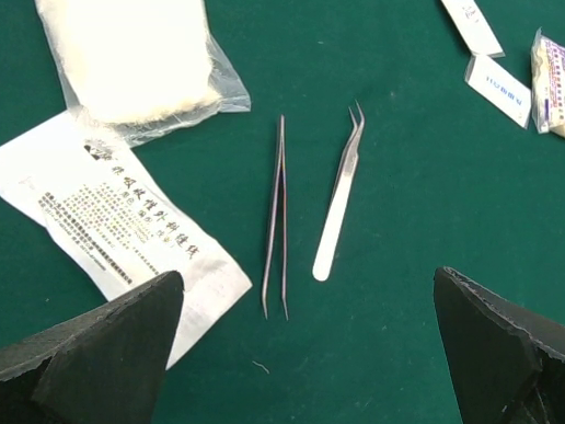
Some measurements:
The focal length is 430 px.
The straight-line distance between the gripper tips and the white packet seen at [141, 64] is 15.2 cm.
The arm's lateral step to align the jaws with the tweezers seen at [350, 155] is 2.1 cm right.
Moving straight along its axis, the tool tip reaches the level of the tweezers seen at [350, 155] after 12.8 cm.
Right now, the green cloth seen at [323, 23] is 22.3 cm from the gripper tips.
